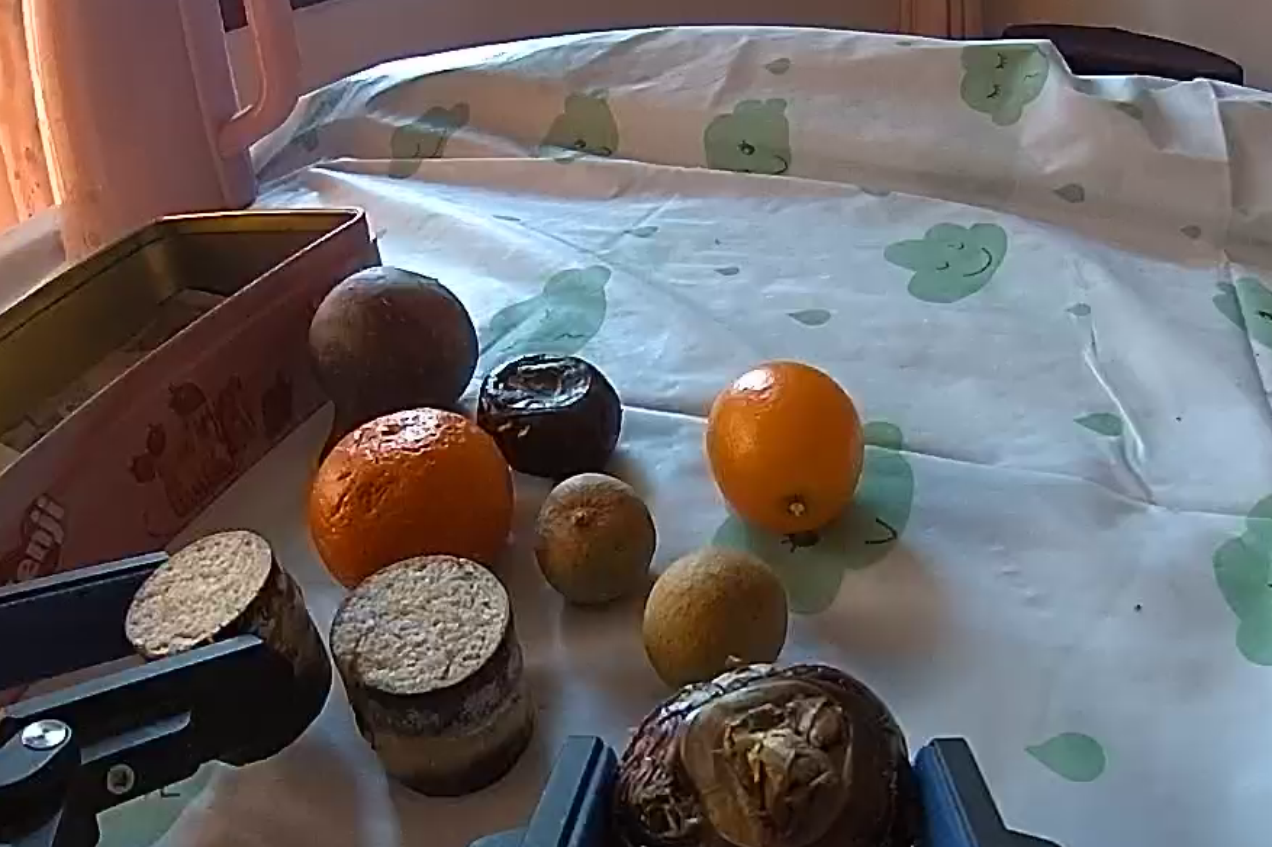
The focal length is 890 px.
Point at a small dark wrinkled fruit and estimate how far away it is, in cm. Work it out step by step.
Pixel: (760, 802)
Edges: (612, 798), (914, 798)
Span in the image = 914 - 612 = 302 px
Real span ≈ 3.8 cm
Distance from the camera = focal length · real span / span in the image = 890 · 3.8 / 302 = 11.2 cm
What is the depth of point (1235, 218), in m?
0.323
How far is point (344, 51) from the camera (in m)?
1.096
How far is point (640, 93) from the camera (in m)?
0.409
